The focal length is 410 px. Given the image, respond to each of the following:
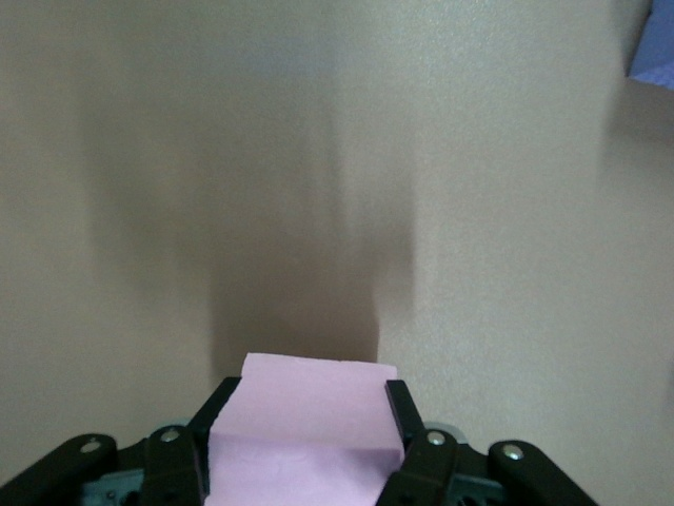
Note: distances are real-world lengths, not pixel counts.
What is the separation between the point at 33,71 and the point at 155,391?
156 mm

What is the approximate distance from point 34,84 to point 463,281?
0.21 metres

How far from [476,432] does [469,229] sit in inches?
3.91

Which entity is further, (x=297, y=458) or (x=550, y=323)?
(x=550, y=323)

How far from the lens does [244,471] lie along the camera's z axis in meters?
0.12

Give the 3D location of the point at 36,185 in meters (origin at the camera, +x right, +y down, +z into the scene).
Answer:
(-0.140, -0.033, 0.186)

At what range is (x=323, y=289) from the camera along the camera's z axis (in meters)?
0.19

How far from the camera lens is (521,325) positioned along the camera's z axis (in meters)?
0.19

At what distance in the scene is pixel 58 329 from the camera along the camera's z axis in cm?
19.7

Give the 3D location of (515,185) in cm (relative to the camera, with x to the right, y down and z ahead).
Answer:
(7.7, -3.2, 17.8)

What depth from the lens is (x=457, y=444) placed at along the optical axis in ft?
0.37

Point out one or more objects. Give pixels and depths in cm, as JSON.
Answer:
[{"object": "pink block", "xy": [305, 423], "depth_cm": 12.2}, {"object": "purple block", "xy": [655, 47], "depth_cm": 16.0}]

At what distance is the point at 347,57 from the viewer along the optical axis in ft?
0.57

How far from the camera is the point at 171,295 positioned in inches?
7.56

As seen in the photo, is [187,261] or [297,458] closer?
[297,458]

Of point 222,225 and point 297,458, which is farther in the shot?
point 222,225

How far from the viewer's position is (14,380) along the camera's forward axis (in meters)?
0.20

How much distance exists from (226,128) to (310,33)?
2.11 inches
